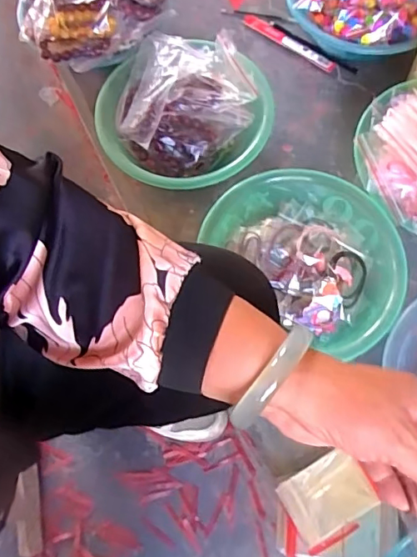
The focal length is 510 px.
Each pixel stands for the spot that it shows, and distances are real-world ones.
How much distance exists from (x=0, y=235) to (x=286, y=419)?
0.21 metres

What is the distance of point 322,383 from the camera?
0.30m

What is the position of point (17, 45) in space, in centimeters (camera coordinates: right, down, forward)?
(-43.7, -53.1, 109.3)

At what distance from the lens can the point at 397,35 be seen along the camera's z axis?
72.6cm

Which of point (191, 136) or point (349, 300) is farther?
point (191, 136)

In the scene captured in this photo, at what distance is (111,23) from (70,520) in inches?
28.10

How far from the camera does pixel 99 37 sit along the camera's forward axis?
2.298 ft

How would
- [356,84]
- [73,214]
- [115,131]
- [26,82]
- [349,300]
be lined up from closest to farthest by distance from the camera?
[73,214], [349,300], [115,131], [356,84], [26,82]

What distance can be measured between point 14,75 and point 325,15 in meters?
0.71

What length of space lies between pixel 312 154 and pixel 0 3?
94.0 cm

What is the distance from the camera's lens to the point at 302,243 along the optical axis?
633 mm

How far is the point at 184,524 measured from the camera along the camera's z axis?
2.433 feet

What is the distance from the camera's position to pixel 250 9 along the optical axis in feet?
2.71

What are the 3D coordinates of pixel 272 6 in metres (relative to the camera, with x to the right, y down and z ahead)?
(0.108, -0.457, 0.820)

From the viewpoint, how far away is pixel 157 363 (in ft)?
1.01

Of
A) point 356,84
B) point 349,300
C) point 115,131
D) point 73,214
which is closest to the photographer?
point 73,214

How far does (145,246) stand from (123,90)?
18.34 inches

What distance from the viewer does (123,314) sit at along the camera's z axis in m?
0.32

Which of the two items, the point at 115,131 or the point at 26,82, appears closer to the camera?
the point at 115,131

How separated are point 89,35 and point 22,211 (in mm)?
508

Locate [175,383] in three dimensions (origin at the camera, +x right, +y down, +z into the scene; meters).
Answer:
(-0.023, 0.070, 0.349)

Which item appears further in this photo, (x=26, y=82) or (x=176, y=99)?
(x=26, y=82)

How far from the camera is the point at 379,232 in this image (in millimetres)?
632
